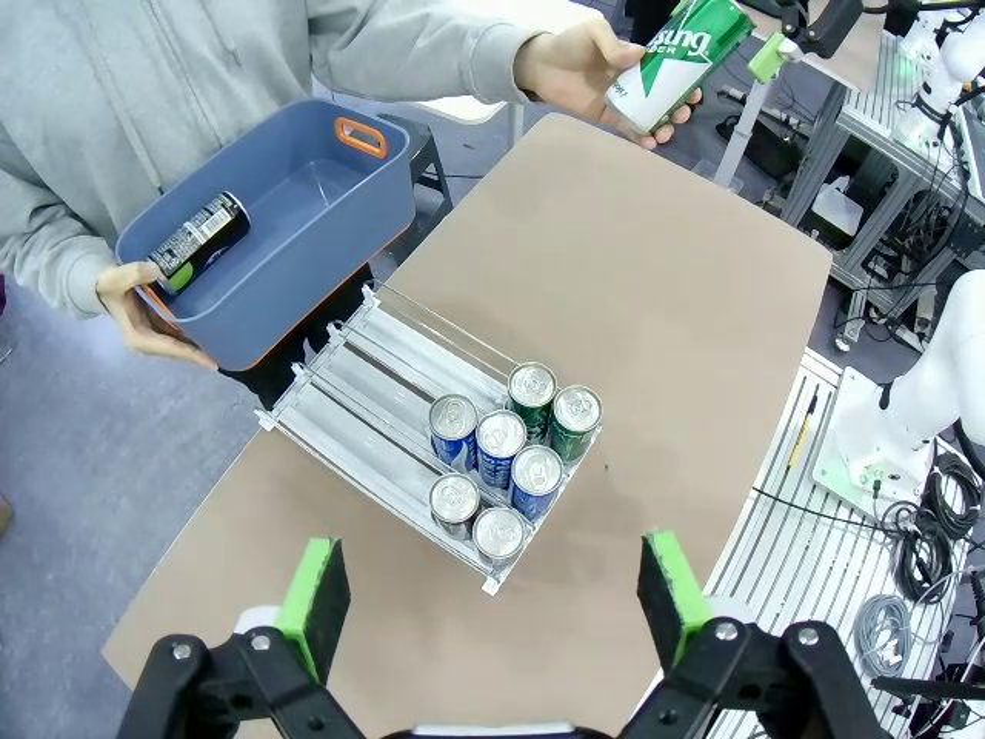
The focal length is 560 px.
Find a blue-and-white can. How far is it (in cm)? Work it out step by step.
Pixel: (539, 468)
Endpoints: (511, 477), (557, 488)
Apparent span = √((557 - 511)² + (488 - 477)²) = 47 px
Actual span ≈ 4.7 cm
Depth = focal length · actual span / apparent span = 560 · 4.7 / 47 = 56.0 cm
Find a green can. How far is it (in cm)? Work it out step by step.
Pixel: (576, 416)
Endpoints: (553, 414), (593, 434)
Apparent span = √((593 - 553)² + (434 - 414)²) = 45 px
Actual span ≈ 4.6 cm
Depth = focal length · actual span / apparent span = 560 · 4.6 / 45 = 57.2 cm
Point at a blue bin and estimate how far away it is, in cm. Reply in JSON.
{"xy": [319, 176], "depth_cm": 61.6}
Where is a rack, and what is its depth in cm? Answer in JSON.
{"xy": [354, 408], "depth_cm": 71.2}
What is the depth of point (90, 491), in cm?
150.1
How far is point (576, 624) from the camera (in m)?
0.606
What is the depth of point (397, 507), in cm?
65.7
